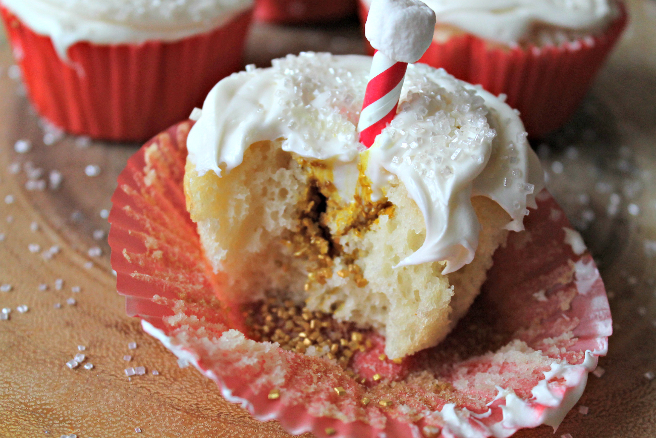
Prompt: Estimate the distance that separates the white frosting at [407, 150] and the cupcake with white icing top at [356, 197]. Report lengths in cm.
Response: ~1.7 centimeters.

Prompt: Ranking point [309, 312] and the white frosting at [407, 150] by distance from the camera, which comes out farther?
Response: Point [309, 312].

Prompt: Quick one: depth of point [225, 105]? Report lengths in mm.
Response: ~181 millimeters.

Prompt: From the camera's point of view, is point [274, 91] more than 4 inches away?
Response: Yep.

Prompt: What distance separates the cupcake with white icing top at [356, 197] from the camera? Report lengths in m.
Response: ~0.184 meters.

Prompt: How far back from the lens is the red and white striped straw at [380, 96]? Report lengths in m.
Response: ~0.172 meters.

